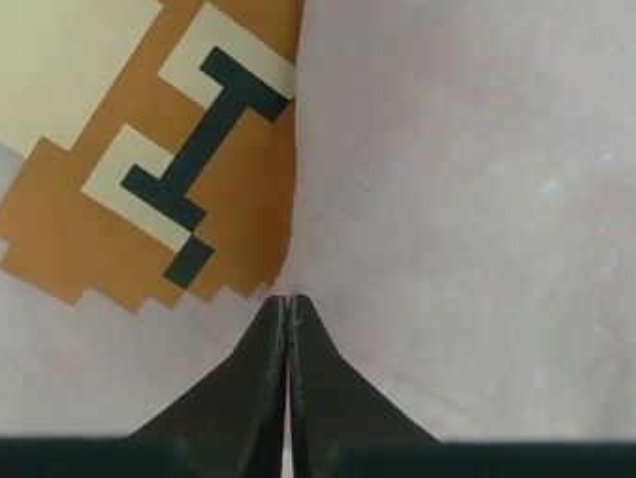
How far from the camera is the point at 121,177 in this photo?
176 mm

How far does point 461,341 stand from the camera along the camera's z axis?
0.197 metres

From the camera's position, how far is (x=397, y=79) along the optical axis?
6.75 inches

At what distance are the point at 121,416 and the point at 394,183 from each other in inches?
3.85

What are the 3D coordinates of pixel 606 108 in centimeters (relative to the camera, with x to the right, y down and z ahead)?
(6.9, -3.1, 17.8)

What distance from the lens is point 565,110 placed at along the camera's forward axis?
17.8cm

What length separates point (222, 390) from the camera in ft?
0.309

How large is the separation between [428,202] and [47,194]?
0.093m

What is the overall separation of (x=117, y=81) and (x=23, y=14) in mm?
25

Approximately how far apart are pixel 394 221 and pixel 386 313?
0.025m

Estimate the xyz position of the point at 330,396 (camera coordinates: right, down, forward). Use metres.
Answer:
(0.001, 0.020, 0.093)

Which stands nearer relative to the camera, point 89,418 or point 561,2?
point 561,2

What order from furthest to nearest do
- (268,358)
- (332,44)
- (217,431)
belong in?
(332,44)
(268,358)
(217,431)

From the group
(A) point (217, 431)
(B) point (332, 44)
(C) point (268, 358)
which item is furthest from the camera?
(B) point (332, 44)

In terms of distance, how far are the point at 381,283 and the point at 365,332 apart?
14 millimetres

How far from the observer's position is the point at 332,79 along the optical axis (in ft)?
0.556

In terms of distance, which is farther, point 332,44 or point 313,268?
point 313,268

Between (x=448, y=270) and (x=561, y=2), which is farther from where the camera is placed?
(x=448, y=270)

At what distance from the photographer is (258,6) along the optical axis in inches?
6.41

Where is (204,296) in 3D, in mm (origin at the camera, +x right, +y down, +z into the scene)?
(-29, 15, 189)

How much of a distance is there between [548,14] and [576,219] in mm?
52

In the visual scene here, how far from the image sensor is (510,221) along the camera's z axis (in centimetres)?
18.7

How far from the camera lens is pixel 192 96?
170mm
